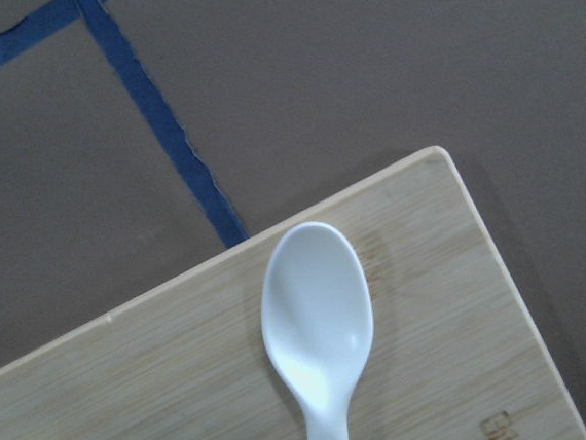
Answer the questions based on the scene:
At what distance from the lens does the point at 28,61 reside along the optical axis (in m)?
0.166

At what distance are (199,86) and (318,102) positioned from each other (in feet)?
0.135

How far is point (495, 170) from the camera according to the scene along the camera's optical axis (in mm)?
168

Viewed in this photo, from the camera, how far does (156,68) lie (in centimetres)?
16.6

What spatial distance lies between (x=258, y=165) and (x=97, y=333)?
0.253 ft

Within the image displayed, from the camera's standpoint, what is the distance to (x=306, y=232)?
150mm

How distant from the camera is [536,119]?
0.552 ft

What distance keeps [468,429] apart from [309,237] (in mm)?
81

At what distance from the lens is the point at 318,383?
0.147m

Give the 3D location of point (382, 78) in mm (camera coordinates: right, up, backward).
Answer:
(31, 49, -167)

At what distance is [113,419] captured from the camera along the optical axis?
153mm

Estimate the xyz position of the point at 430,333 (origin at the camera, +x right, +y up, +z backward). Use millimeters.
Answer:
(44, -37, -154)

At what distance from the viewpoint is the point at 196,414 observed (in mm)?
153

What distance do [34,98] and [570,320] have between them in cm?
20.3

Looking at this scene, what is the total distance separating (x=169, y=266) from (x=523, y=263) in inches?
4.90

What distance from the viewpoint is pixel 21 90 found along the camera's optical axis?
0.166 m

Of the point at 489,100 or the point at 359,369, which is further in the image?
the point at 489,100

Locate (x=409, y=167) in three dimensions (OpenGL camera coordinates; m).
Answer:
(0.038, 0.017, -0.155)

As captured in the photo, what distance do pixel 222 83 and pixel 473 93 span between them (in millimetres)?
87
